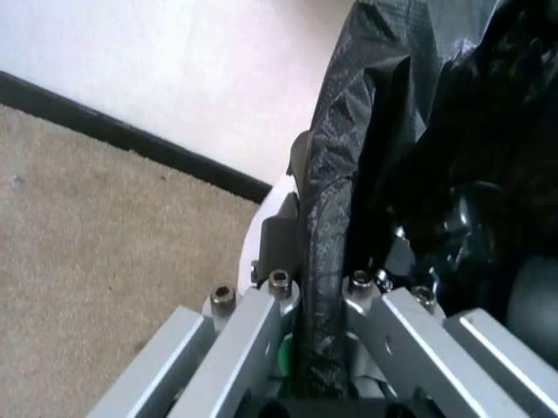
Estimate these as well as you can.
Prompt: Could you estimate how far point column 45, row 387 is from the camera?
Response: roughly 37.0 centimeters

Prompt: If I drew a straight line from point column 45, row 387 to point column 175, row 269, how long would it be?
Response: roughly 21.9 centimeters

Prompt: which is nearer, point column 21, row 147 or point column 417, row 98
Response: point column 417, row 98

Prompt: What's the z-distance of point column 16, row 44 from the camera?
Response: roughly 48.8 centimeters

Prompt: Verify: point column 319, row 325 has smaller depth from the camera than point column 141, row 235. Write 1 for yes and 0 for no.
Response: 1

Prompt: How far is point column 175, row 269 from where the picture was taken?
Response: roughly 53.1 centimeters

Prompt: What is the Euclidean distance between point column 21, row 147 and point column 16, row 44?
Response: roughly 13.4 centimeters

